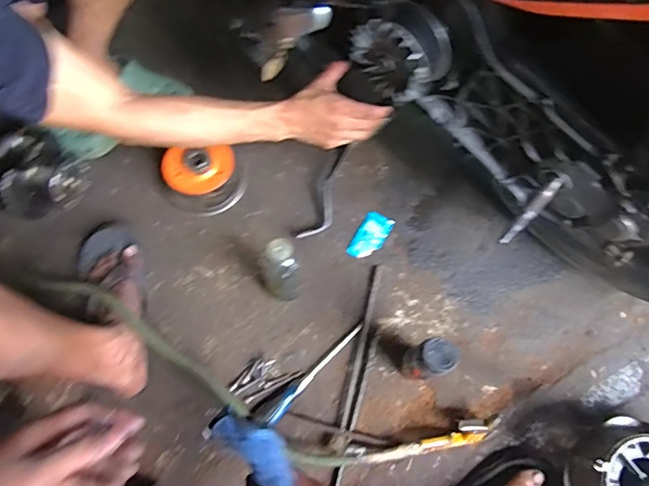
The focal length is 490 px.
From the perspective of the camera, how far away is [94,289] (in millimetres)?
793

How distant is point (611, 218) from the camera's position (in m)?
0.59

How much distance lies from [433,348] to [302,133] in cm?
35.4

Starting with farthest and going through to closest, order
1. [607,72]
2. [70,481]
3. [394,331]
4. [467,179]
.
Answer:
[467,179], [394,331], [607,72], [70,481]

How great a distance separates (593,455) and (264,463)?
46.2 centimetres

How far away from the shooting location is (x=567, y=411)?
78.2cm

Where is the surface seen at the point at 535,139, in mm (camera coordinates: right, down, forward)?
(264, -129, 606)

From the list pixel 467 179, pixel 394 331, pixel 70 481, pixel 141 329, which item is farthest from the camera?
pixel 467 179

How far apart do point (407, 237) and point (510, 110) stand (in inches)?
12.76

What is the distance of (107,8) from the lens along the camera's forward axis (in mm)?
778

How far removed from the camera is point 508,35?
20.37 inches

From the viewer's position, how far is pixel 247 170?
0.91 meters

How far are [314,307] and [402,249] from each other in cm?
19.0

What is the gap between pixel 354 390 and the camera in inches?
30.76

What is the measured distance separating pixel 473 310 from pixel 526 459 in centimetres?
24.1

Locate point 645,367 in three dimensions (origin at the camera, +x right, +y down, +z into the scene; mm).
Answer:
(540, 210, 819)

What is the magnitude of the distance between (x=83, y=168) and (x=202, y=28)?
1.118 feet

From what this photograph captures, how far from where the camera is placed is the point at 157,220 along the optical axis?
88.1 cm

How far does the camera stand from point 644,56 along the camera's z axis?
45.5cm

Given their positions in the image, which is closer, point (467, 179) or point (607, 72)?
point (607, 72)

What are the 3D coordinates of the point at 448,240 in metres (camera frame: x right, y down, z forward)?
(0.224, -0.005, 0.879)
